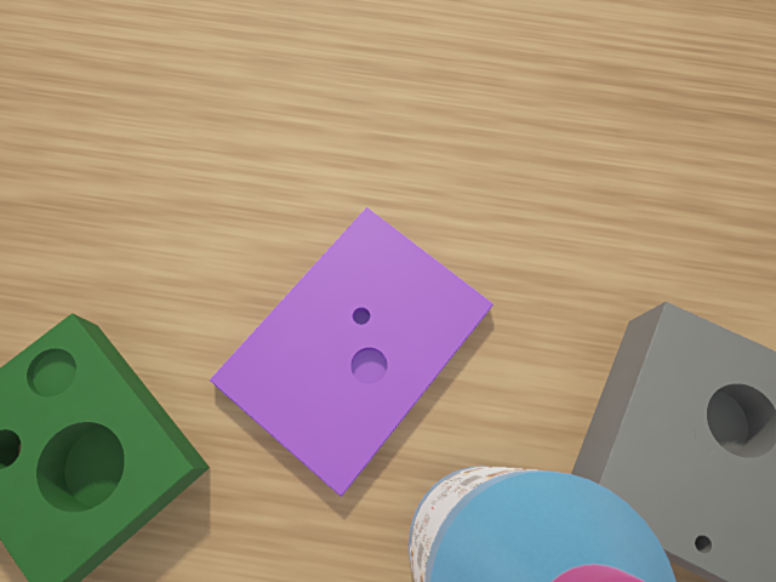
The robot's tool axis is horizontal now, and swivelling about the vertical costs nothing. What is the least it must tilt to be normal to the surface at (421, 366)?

90 degrees

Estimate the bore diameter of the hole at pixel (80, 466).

1.4 in

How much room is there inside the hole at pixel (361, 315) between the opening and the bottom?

0.3 in

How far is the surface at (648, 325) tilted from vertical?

0 degrees

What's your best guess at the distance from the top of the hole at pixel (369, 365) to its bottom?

0.2 in

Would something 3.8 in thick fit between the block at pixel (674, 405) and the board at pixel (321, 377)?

no

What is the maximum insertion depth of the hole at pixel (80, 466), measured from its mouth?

0.9 in

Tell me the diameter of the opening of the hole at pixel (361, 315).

0.3 in

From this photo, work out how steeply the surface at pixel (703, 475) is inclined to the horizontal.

0 degrees

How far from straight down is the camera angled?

16 degrees

